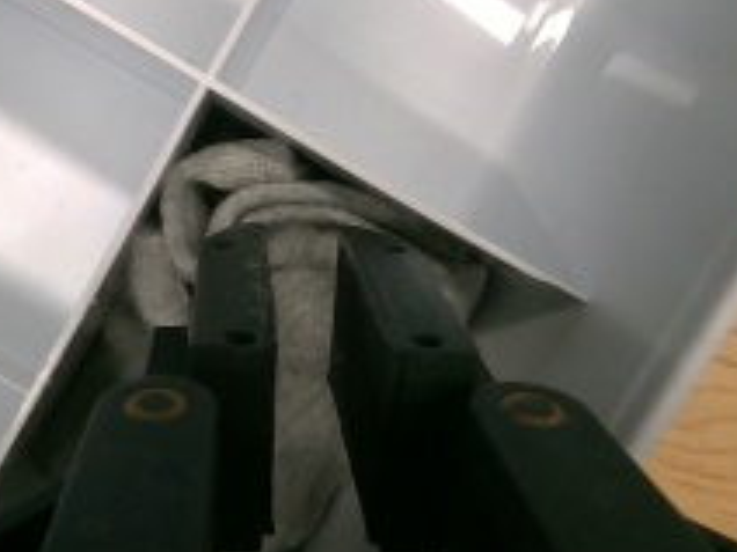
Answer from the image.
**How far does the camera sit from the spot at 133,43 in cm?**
9.5

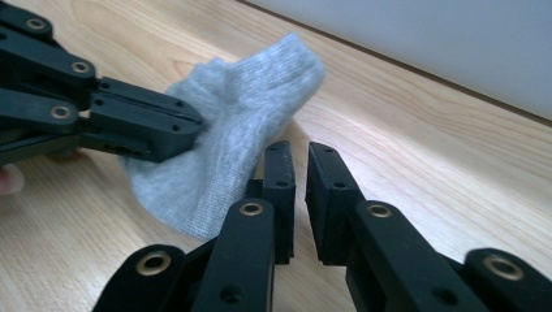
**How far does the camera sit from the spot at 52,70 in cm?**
10.0

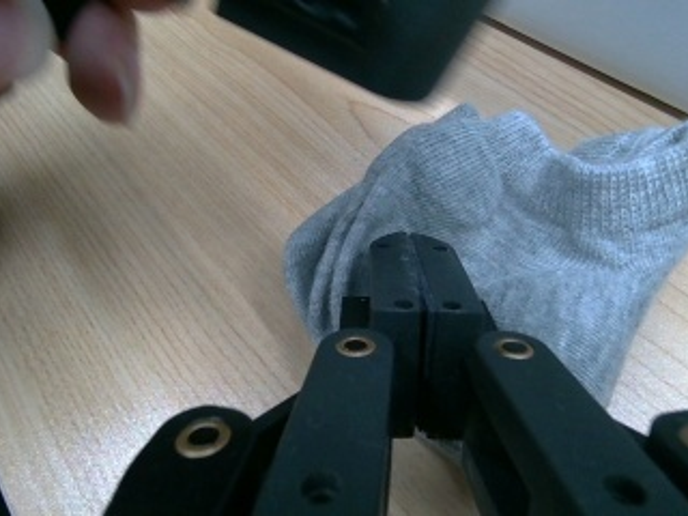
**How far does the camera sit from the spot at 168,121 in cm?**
16.9

